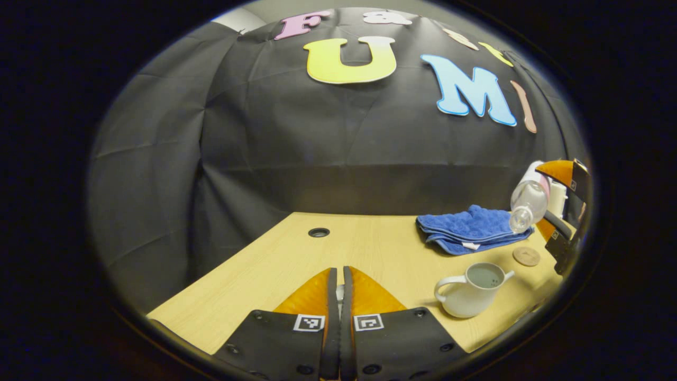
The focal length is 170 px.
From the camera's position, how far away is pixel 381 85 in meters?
0.428

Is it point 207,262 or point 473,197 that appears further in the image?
point 207,262

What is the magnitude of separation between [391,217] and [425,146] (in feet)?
0.936

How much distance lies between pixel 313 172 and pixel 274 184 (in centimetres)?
15.6

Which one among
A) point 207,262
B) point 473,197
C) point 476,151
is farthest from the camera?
point 207,262

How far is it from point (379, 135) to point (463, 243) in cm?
40.8

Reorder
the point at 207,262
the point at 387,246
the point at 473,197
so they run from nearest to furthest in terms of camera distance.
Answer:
the point at 387,246, the point at 473,197, the point at 207,262

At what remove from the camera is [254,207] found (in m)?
0.600

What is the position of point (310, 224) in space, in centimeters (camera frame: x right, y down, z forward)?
(-9.1, 10.6, 51.2)

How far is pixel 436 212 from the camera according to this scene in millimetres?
509

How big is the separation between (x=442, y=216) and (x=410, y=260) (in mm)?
193

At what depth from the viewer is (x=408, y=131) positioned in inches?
17.88

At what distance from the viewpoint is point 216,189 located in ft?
1.786

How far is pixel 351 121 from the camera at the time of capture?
0.478 meters

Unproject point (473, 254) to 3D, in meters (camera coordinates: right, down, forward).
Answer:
(0.302, 0.152, 0.269)

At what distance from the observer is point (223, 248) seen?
23.62 inches

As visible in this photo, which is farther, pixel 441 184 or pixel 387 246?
pixel 441 184

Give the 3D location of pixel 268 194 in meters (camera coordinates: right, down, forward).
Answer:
(-0.264, -0.001, 0.591)

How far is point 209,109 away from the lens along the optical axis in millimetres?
472

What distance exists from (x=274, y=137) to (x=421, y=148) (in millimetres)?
477

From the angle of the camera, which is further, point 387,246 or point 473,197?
point 473,197

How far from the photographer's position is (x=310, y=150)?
0.521 metres

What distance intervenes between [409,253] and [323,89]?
23.24 inches
